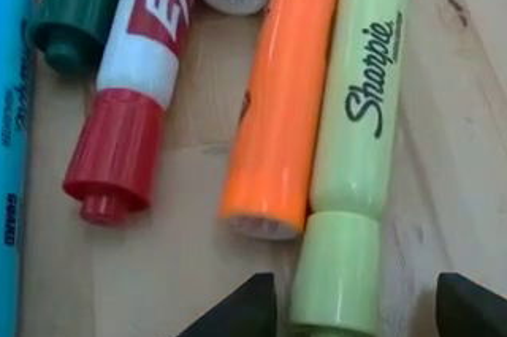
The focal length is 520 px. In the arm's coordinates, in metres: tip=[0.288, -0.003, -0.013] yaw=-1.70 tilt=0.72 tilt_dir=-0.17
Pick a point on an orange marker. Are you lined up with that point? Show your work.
Orange marker: pixel (265, 198)
Spot straight below the gripper: (357, 289)
Offset right in the picture ≈ -0.019 m
Offset up in the picture ≈ 0.017 m
Picture right, in the arm's axes = (cos(yaw), sin(yaw)) = (cos(-1.70), sin(-1.70)) = (-0.129, -0.992)
Picture up, in the arm's axes = (-sin(yaw), cos(yaw)) = (0.992, -0.129)
Move = offset right × picture right + offset up × picture up = -0.019 × (-0.129, -0.992) + 0.017 × (0.992, -0.129) = (0.019, 0.017) m
Target = tip + move = (0.288, -0.003) + (0.019, 0.017) = (0.307, 0.014) m
Length of the move = √(0.019² + 0.017²) = 0.025 m
Lined up (within 0.02 m)? 0.025 ≥ 0.02, so no
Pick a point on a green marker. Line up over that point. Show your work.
Green marker: pixel (335, 287)
Spot straight below the gripper: (357, 289)
Offset right in the picture ≈ -0.005 m
Offset up in the picture ≈ -0.001 m
Picture right, in the arm's axes = (cos(yaw), sin(yaw)) = (cos(-1.70), sin(-1.70)) = (-0.129, -0.992)
Picture up, in the arm's axes = (-sin(yaw), cos(yaw)) = (0.992, -0.129)
Move = offset right × picture right + offset up × picture up = -0.005 × (-0.129, -0.992) + (-0.001) × (0.992, -0.129) = (0.000, 0.005) m
Target = tip + move = (0.288, -0.003) + (0.000, 0.005) = (0.288, 0.002) m
Length of the move = √(0.000² + 0.005²) = 0.005 m
Lined up before the move (within 0.02 m)? 0.005 < 0.02, so yes
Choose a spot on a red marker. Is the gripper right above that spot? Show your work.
Red marker: pixel (110, 173)
Spot straight below the gripper: (357, 289)
Offset right in the picture ≈ -0.051 m
Offset up in the picture ≈ 0.022 m
Picture right, in the arm's axes = (cos(yaw), sin(yaw)) = (cos(-1.70), sin(-1.70)) = (-0.129, -0.992)
Picture up, in the arm's axes = (-sin(yaw), cos(yaw)) = (0.992, -0.129)
Move = offset right × picture right + offset up × picture up = -0.051 × (-0.129, -0.992) + 0.022 × (0.992, -0.129) = (0.028, 0.048) m
Target = tip + move = (0.288, -0.003) + (0.028, 0.048) = (0.316, 0.045) m
Length of the move = √(0.028² + 0.048²) = 0.056 m
Lined up (within 0.02 m)? 0.056 ≥ 0.02, so no
